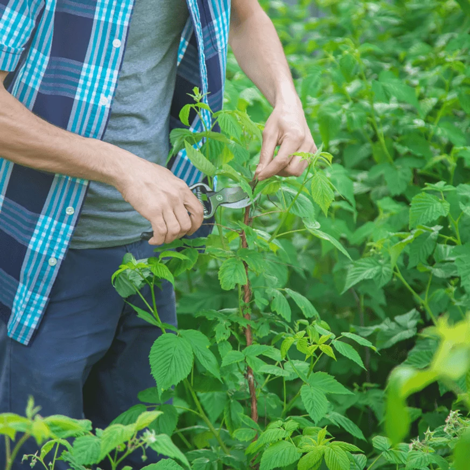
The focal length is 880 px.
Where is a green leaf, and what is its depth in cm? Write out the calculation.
Pixel: (170, 360)
Endpoints: (166, 389), (174, 334)
Apparent size = √((174 − 166)² + (389 − 334)²) = 56 px
Real size ≈ 8.1 cm
Depth = focal length × real size ÷ apparent size = 880 × 8.1 ÷ 56 = 127.3 cm
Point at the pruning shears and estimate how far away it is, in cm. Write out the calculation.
Pixel: (216, 200)
Endpoints: (140, 235), (253, 188)
Apparent size = √((253 − 140)² + (235 − 188)²) = 122 px
Real size ≈ 19.2 cm
Depth = focal length × real size ÷ apparent size = 880 × 19.2 ÷ 122 = 138.5 cm
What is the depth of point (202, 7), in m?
1.459
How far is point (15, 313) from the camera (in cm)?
142.9
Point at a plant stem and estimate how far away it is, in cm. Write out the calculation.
Pixel: (248, 317)
Endpoints: (245, 209), (256, 422)
Apparent size = √((256 − 245)² + (422 − 209)²) = 213 px
Real size ≈ 34.9 cm
Depth = focal length × real size ÷ apparent size = 880 × 34.9 ÷ 213 = 144.2 cm
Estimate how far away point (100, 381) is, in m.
1.603
